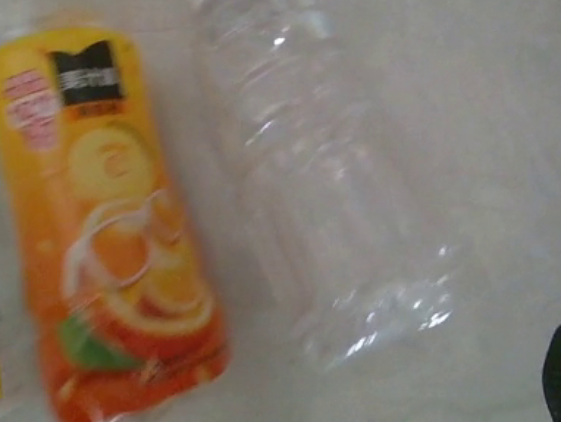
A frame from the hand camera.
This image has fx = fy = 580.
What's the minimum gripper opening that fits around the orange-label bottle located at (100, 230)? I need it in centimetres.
Roughly 5.3 centimetres.
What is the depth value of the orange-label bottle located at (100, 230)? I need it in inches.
It's roughly 7.0 inches from the lens.
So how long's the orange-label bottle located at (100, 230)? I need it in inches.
Maybe 4.8 inches.
